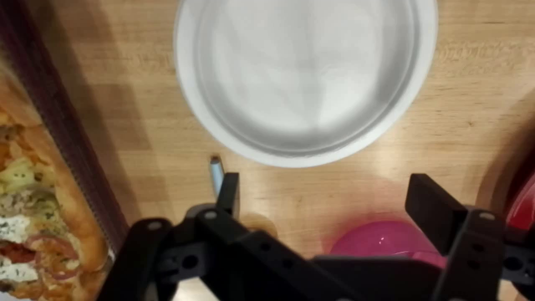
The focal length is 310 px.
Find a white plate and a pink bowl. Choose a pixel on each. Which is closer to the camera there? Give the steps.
White plate: pixel (305, 75), depth ~ 20.8 cm
Pink bowl: pixel (376, 240), depth ~ 26.7 cm
Comparison: 20.8 < 26.7
Closer: white plate
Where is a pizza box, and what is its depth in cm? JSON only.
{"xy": [63, 109], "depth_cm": 19.2}
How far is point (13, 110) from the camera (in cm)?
18.6
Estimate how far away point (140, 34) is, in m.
0.187
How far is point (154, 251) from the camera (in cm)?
9.3
